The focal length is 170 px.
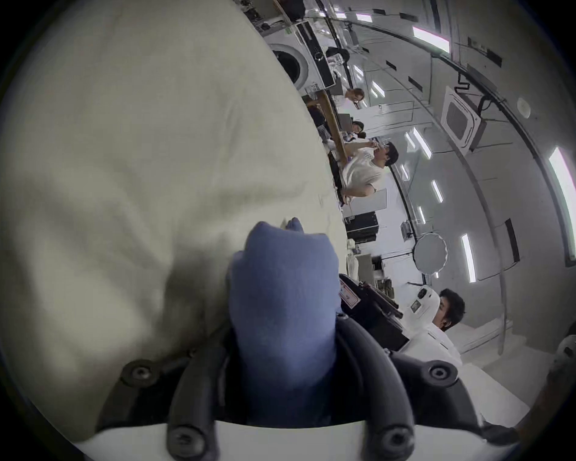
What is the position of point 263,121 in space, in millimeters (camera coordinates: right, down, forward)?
(-28, -126, 174)

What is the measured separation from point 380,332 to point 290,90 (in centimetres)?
67.9

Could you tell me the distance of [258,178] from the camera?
141 millimetres

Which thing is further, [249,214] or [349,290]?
[349,290]

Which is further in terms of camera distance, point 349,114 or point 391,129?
point 391,129

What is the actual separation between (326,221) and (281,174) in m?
0.244

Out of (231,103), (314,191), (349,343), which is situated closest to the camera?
(349,343)

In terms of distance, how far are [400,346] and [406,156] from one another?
829.8cm

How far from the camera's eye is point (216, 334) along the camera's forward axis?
7.0 centimetres

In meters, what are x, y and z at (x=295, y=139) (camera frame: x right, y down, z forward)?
(0.015, -0.175, 0.304)

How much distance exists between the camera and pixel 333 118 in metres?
1.262

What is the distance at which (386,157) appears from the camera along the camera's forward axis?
57.11 inches

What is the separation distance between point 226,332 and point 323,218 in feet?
1.119

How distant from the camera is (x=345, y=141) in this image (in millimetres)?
2033

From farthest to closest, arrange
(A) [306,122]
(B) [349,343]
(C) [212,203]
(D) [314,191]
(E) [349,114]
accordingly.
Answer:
1. (E) [349,114]
2. (A) [306,122]
3. (D) [314,191]
4. (C) [212,203]
5. (B) [349,343]

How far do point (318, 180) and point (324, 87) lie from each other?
113.4 centimetres

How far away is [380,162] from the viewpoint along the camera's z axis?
59.09 inches

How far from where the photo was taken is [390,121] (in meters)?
4.937

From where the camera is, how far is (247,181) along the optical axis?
4.90 inches

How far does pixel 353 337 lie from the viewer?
0.068m

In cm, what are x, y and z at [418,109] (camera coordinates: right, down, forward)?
(488.5, -451.9, 415.8)

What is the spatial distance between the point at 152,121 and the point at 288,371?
0.124m

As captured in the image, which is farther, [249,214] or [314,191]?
[314,191]
